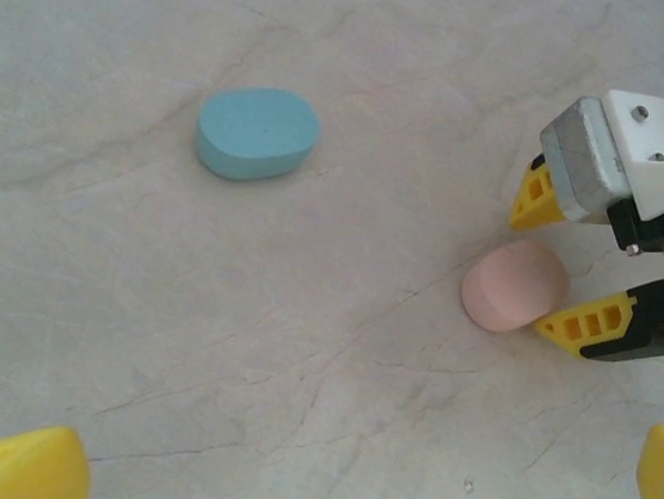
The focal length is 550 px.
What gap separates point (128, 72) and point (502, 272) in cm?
21.5

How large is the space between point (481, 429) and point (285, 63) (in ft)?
0.742

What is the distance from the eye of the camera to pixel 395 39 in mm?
364

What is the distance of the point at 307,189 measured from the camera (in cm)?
28.7

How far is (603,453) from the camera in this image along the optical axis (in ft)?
0.903

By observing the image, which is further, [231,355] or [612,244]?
[612,244]

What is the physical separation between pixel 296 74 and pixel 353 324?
0.499 ft

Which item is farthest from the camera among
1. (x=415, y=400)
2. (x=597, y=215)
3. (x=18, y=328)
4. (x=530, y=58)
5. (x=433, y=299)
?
(x=530, y=58)

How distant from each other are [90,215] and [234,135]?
0.072 metres

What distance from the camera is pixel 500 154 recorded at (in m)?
0.349

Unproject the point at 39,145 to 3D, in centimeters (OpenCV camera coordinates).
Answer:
(-13.0, -4.7, 25.0)

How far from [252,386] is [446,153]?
18.4 centimetres

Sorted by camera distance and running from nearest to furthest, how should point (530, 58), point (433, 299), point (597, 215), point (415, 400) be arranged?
point (597, 215), point (415, 400), point (433, 299), point (530, 58)

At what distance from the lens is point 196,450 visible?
216mm

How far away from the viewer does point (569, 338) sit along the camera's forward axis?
265mm

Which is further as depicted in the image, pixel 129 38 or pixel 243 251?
pixel 129 38

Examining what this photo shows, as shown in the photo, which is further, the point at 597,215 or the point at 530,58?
the point at 530,58

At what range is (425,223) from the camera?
30.3cm

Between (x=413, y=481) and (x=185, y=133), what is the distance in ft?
0.644

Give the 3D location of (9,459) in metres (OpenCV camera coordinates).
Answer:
(-0.046, 0.030, 0.081)

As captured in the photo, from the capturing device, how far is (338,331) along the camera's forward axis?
257 millimetres

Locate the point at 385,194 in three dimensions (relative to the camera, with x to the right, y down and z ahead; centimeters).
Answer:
(3.0, -3.1, 30.3)

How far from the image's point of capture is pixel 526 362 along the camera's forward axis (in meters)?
0.285
